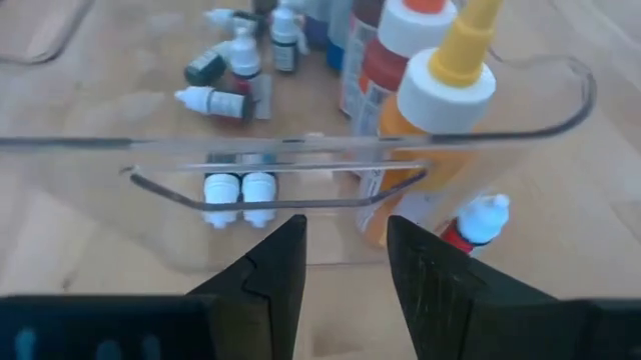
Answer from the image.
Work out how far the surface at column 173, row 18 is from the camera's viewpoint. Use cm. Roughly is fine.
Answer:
28cm
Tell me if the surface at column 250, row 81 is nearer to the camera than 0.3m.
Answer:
Yes
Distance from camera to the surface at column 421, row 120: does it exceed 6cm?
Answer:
Yes
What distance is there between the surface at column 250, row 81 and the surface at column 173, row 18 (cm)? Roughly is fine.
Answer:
13cm
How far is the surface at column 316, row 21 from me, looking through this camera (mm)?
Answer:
247mm
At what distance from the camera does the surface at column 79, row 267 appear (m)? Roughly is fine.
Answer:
0.16m
